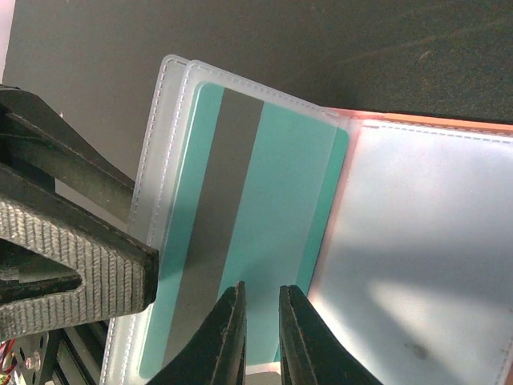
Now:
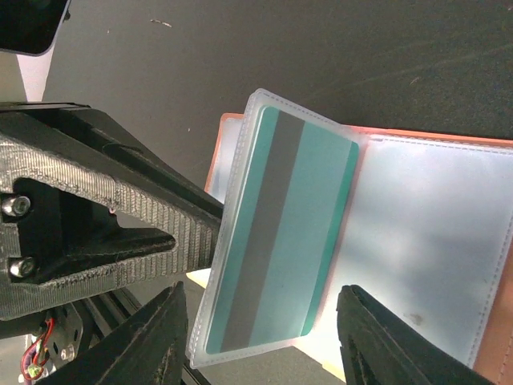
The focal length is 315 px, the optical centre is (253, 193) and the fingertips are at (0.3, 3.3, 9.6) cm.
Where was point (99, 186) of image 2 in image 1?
out of view
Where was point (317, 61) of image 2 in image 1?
[302, 31]
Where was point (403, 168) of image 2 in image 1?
[406, 162]
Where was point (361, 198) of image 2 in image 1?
[353, 199]
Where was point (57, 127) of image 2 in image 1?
out of view
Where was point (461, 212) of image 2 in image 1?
[481, 221]
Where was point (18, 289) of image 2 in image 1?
out of view
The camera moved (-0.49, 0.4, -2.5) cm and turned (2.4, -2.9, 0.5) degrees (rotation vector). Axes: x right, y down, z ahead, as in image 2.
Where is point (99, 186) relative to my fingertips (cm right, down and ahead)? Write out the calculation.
Match in image 1: out of view, so can't triangulate
Depth ≈ 9.4 cm
Right of the camera = (x − centre x) × depth / focal length = (99 − 253) × 9.4 / 315 = -4.6 cm
Down from the camera = (y − centre y) × depth / focal length = (186 − 193) × 9.4 / 315 = -0.2 cm
From the fingertips = (right, down, depth) − fingertips = (-4.6, -0.2, 9.4) − (0.3, 3.3, 9.6) = (-4.9, -3.5, -0.2) cm
Is that point where the fingertips would close? no
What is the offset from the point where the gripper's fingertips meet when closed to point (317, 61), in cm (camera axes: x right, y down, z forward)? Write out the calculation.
Match in image 1: (302, 31)
Lens distortion: small
Corrected for the turn = (302, 31) rotated by (-2.4, 2.9, -0.5) degrees = (316, 46)
Parallax in y = 46 − 61 = -15 px
Pixels from centre = 46 − 193 = -147 px
Depth = (focal length × move down − pixels from centre × move ahead) / parallax = (315 × 0.4 − (-147) × (-2.5)) / (-15) = (126 − 367.5) / (-15) = -241.5 / (-15) = 16.1 cm
Right of the camera = (x − centre x) × depth / focal length = (317 − 253) × 16.1 / 315 = 3.3 cm
Down from the camera = (y − centre y) × depth / focal length = (61 − 193) × 16.1 / 315 = -6.7 cm
From the fingertips = (right, down, depth) − fingertips = (3.3, -6.7, 16.1) − (0.3, 3.3, 9.6) = (3.0, -10.0, 6.5) cm
Is that point where the fingertips would close? no
